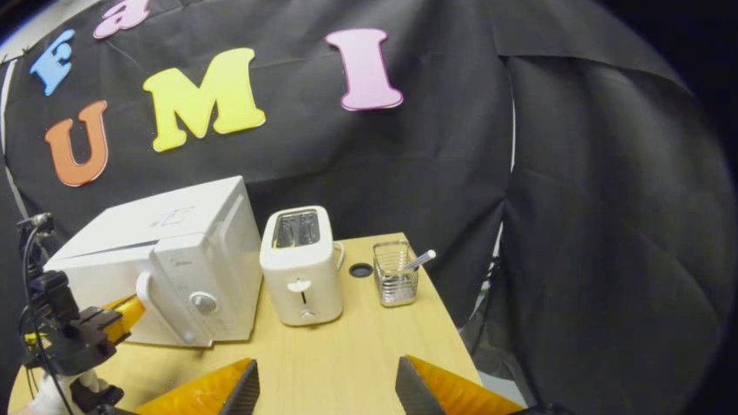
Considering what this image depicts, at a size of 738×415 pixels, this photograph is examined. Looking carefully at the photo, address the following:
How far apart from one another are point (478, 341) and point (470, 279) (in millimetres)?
390

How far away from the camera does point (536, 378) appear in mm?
764

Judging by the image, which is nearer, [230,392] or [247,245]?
[230,392]

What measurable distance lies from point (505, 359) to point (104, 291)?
1436 millimetres

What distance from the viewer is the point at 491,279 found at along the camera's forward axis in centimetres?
110.6

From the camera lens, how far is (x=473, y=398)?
0.277 ft

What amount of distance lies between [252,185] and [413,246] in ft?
1.912

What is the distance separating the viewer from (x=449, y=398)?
0.086m

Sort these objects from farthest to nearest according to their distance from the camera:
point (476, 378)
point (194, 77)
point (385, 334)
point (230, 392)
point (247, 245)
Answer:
point (194, 77) → point (247, 245) → point (385, 334) → point (476, 378) → point (230, 392)

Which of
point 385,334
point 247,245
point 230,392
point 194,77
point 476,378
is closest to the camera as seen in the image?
point 230,392

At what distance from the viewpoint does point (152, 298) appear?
30.4cm

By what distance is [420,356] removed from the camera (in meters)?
0.407

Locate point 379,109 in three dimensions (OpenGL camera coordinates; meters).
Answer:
(0.042, 0.324, -0.772)

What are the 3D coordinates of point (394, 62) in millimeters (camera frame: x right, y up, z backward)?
(97, 490, -718)

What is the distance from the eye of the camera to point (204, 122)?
2.259 ft

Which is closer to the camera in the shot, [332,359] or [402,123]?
[332,359]

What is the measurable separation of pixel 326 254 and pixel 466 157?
2.098 feet

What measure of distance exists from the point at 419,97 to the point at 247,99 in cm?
49.7

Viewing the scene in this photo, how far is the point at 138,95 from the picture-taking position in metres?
0.584

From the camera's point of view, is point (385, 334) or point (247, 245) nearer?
point (385, 334)

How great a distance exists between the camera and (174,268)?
326 mm

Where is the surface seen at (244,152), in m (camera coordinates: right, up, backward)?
(-0.351, 0.196, -0.747)

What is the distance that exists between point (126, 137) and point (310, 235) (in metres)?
0.736
